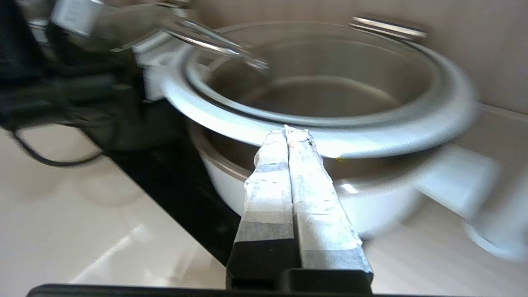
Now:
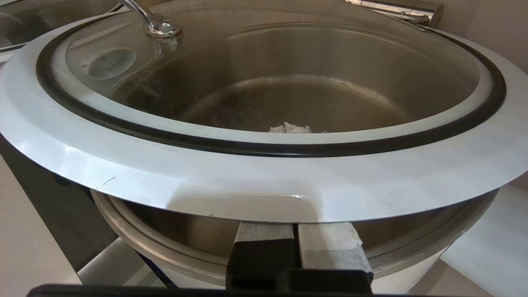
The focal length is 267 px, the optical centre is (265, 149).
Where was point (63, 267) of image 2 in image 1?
[160, 213]
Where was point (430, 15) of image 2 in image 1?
[424, 34]
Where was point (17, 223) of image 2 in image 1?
[117, 186]
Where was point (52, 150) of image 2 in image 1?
[223, 119]
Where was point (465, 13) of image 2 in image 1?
[447, 31]
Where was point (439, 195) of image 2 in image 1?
[409, 139]
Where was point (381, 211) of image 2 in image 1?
[382, 144]
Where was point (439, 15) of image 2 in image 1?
[428, 32]
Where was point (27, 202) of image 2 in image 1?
[119, 172]
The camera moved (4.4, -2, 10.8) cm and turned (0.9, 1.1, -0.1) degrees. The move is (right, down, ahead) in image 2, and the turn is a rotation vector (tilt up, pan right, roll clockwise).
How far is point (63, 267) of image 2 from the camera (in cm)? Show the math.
In image 1: (160, 213)
Lens distortion: small
Corrected for the turn = (160, 213) rotated by (-0.9, -1.1, 0.1) degrees = (153, 218)
Shift in x = 153 − 63 = 90 px
Pixels from centre = 153 − 265 = -112 px
Depth = (focal length × move right − pixels from centre × move ahead) ÷ shift = (267 × 4.4 − (-112) × 10.8) ÷ 90 = (1174.8 − (-1209.6)) ÷ 90 = 2384.4 ÷ 90 = 26.5 cm
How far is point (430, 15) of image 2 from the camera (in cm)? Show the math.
In image 1: (424, 34)
Lens distortion: small
Corrected for the turn = (424, 34) rotated by (-0.9, -1.1, 0.1) degrees = (416, 40)
Shift in y = 40 − 15 = 25 px
Pixels from centre = 40 − 149 = -109 px
Depth = (focal length × move down − pixels from centre × move ahead) ÷ shift = (267 × (-2) − (-109) × 10.8) ÷ 25 = (-534 − (-1177.2)) ÷ 25 = 643.2 ÷ 25 = 25.7 cm
